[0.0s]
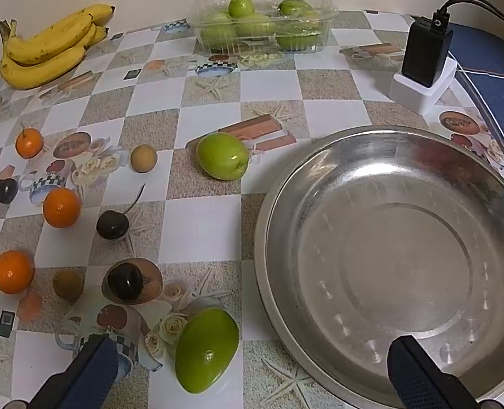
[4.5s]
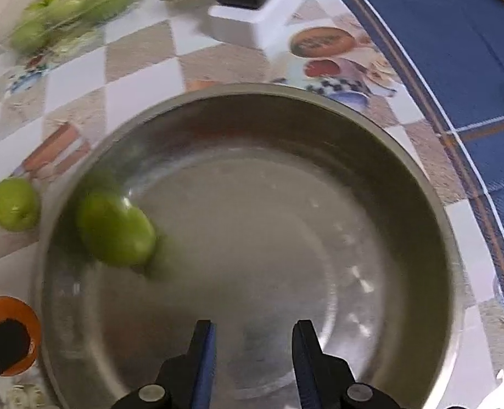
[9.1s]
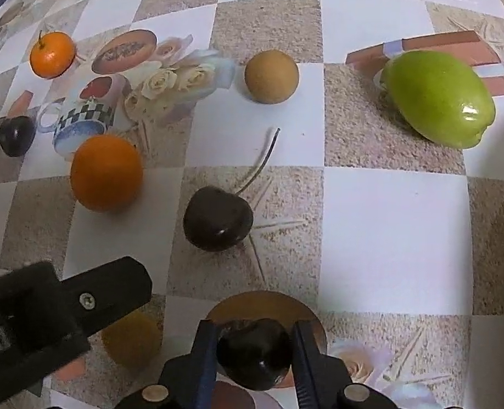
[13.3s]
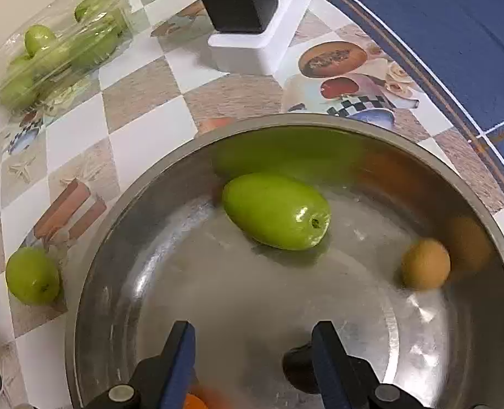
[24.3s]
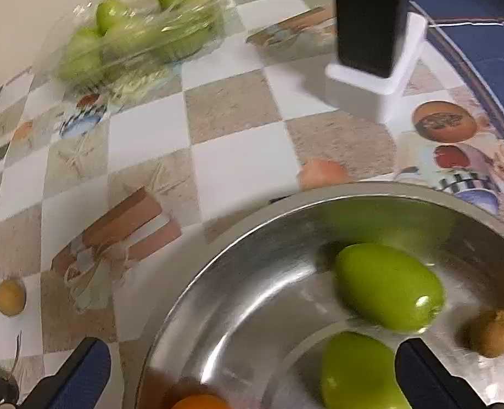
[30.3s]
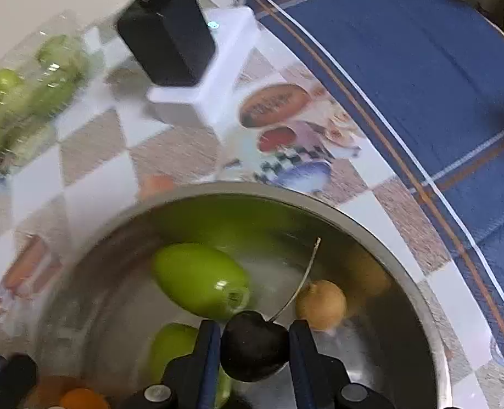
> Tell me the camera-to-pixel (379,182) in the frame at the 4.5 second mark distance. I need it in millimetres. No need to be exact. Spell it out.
One hundred seventy-seven millimetres
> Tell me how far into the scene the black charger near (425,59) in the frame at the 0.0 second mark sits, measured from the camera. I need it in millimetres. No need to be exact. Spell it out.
Two hundred ninety-two millimetres
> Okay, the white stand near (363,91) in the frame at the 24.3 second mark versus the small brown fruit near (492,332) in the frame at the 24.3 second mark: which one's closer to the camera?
The small brown fruit
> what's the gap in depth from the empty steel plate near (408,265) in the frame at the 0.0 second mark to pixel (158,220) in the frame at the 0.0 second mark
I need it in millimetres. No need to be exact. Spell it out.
Forty-three millimetres
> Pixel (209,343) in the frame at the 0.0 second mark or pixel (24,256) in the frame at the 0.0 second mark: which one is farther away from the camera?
Pixel (24,256) in the frame at the 0.0 second mark
